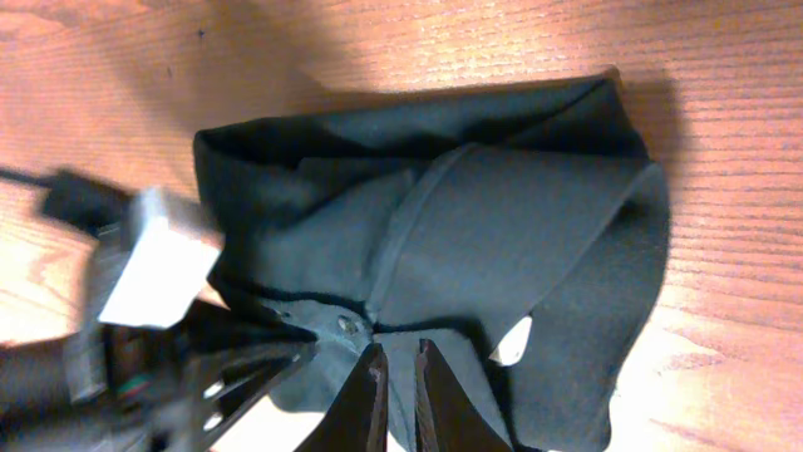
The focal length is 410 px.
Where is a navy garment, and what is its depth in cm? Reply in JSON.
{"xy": [436, 219], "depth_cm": 15.7}
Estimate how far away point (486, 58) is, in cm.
17.9
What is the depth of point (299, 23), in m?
0.21
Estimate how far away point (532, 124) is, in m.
0.17
